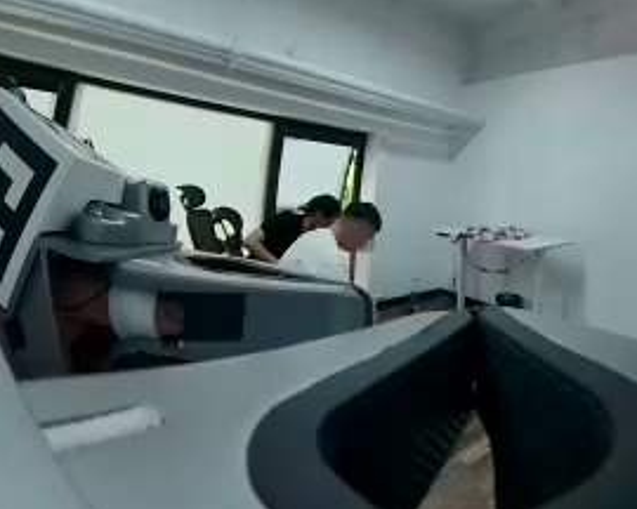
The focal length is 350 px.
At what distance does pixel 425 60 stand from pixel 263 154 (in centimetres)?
182.7

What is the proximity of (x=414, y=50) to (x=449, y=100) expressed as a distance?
0.684 m

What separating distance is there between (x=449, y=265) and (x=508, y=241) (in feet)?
5.166

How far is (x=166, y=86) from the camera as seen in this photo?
2.468m

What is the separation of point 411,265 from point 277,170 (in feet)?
5.388

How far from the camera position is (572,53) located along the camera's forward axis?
218.5 centimetres

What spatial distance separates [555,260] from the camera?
2612 mm

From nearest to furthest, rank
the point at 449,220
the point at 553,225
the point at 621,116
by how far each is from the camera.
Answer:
the point at 621,116
the point at 553,225
the point at 449,220

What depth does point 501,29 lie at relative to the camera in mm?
2862

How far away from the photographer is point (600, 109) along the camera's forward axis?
6.661ft

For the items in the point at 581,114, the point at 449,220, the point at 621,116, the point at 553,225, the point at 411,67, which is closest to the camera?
the point at 621,116

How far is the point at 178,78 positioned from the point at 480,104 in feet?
9.136

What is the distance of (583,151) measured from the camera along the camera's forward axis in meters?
2.224

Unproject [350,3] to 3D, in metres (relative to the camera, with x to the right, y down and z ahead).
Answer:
(0.117, -2.127, 2.680)

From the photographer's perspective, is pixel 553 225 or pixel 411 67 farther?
pixel 411 67

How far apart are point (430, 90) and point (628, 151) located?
2057mm

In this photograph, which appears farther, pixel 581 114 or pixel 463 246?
pixel 463 246

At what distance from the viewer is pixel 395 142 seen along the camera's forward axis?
3362 millimetres

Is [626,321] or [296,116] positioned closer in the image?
[626,321]

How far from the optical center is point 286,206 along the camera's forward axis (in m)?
3.382

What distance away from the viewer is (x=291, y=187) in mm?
3361

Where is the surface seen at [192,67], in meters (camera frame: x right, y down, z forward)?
(-0.951, -1.197, 2.395)

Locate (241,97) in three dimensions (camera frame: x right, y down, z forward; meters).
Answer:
(-0.644, -1.138, 2.721)
